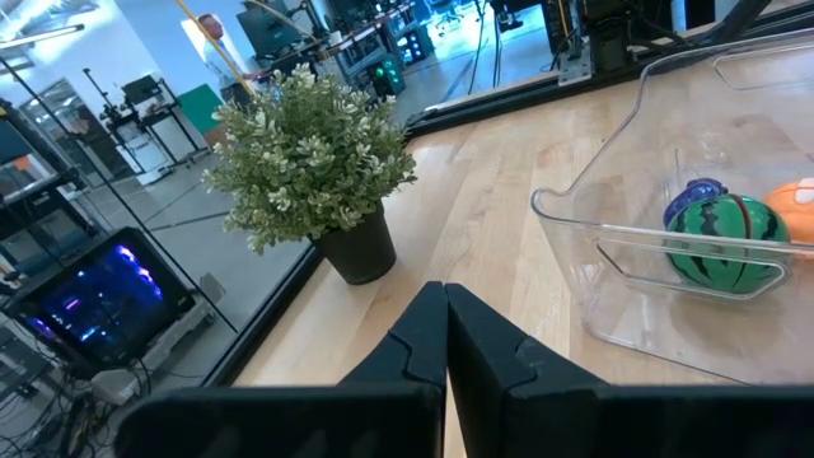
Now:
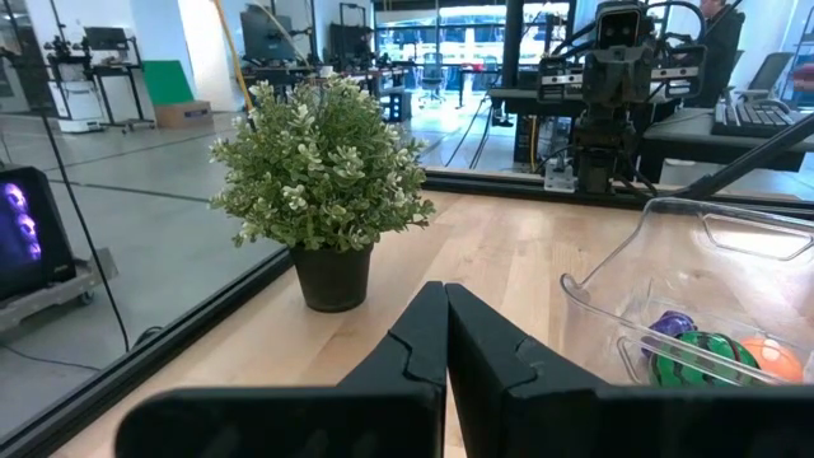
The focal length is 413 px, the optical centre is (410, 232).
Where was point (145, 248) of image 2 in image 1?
[240, 262]
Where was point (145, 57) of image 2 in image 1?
[178, 93]
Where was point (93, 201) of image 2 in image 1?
[185, 237]
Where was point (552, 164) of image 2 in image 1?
[566, 53]
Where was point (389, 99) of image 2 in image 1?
[406, 40]
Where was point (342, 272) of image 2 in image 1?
[361, 245]
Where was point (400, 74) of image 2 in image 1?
[407, 9]
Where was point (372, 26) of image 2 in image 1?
out of view
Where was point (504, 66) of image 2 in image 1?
out of view
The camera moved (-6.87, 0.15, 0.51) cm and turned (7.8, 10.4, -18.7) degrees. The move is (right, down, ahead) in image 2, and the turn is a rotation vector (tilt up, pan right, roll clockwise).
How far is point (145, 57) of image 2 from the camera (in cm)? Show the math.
Same point in image 1: (178, 93)
Lens distortion: small
Corrected for the turn = (178, 93) rotated by (-7.8, -10.4, 18.7) degrees = (139, 58)
Disparity in x = 139 - 145 = -6 px, too small to triangulate
Estimated depth ≈ 473.1 cm
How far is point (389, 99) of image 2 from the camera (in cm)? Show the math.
Same point in image 1: (406, 40)
Lens distortion: small
Corrected for the turn = (406, 40) rotated by (-7.8, -10.4, 18.7) degrees = (384, 100)
Disparity in x = 384 - 389 = -5 px, too small to triangulate
Estimated depth ≈ 478.2 cm
